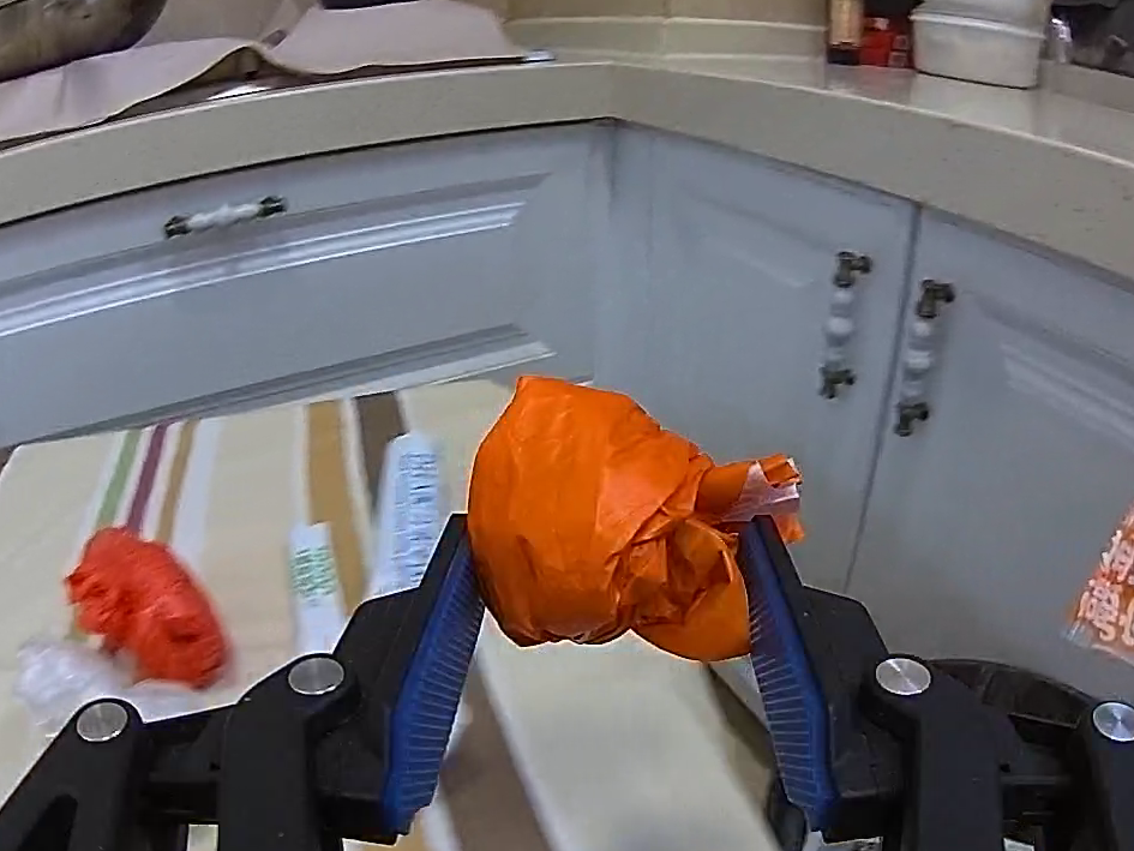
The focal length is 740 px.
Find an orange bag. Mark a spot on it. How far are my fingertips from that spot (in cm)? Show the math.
Where the fingertips would meet: at (613, 548), depth ≈ 13.1 cm
Orange bag: at (595, 519), depth ≈ 10.1 cm
Ahead = object depth - fingertip depth = 10.1 - 13.1 = -3.0 cm
Right of the fingertips ≈ -0.2 cm
Down from the fingertips ≈ -1.2 cm
Total distance = √(ahead² + right² + down²) = √((-3.0)² + (-0.2)² + (-1.2)²) = 3.2 cm
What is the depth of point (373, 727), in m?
0.071
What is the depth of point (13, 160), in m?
0.461
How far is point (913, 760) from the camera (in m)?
0.063
